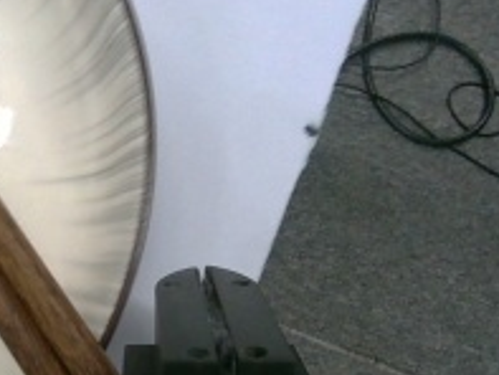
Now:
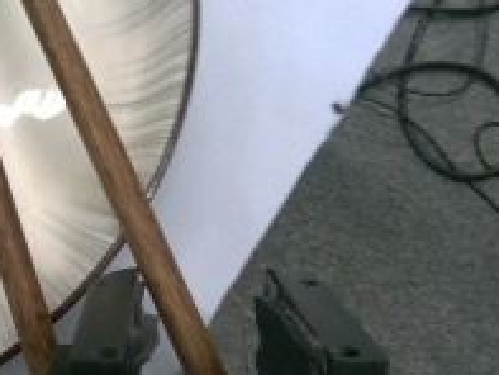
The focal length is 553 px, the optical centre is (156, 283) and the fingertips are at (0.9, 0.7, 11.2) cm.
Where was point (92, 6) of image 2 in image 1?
[33, 76]
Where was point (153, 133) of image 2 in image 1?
[123, 205]
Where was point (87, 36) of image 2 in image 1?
[36, 110]
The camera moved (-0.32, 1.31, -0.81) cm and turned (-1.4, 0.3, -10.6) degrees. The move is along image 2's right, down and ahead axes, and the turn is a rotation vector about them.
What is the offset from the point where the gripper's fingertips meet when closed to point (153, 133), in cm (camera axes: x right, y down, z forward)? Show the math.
Same point in image 1: (123, 205)
Lens distortion: small
Corrected for the turn = (123, 205) rotated by (1.4, -0.3, 10.6) degrees = (136, 186)
Parallax in y = 186 - 133 = 53 px
Pixels from centre = 186 - 283 = -97 px
Depth = (focal length * move down - pixels from centre * move ahead) / parallax = (553 * 1.31 - (-97) * (-0.81)) / 53 = (724.43 - 78.57) / 53 = 645.86 / 53 = 12.2 cm
Right of the camera = (x - centre x) * depth / focal length = (153 - 156) * 12.2 / 553 = -0.1 cm
Down from the camera = (y - centre y) * depth / focal length = (133 - 283) * 12.2 / 553 = -3.3 cm
From the fingertips = (right, down, depth) - fingertips = (-0.1, -3.3, 12.2) - (0.9, 0.7, 11.2) = (-1.0, -4.0, 1.0) cm
Between the fingers? no
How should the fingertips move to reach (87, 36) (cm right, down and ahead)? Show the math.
Same point in image 1: (36, 110)
Lens distortion: small
Corrected for the turn = (36, 110) rotated by (1.4, -0.3, 10.6) degrees = (67, 75)
Parallax in y = 75 - 36 = 39 px
Pixels from centre = 75 - 283 = -208 px
Depth = (focal length * move down - pixels from centre * move ahead) / parallax = (553 * 1.31 - (-208) * (-0.81)) / 39 = (724.43 - 168.48) / 39 = 555.95 / 39 = 14.3 cm
Right of the camera = (x - centre x) * depth / focal length = (87 - 156) * 14.3 / 553 = -1.8 cm
Down from the camera = (y - centre y) * depth / focal length = (36 - 283) * 14.3 / 553 = -6.4 cm
From the fingertips = (right, down, depth) - fingertips = (-1.8, -6.4, 14.3) - (0.9, 0.7, 11.2) = (-2.7, -7.1, 3.1) cm
Between the fingers? no
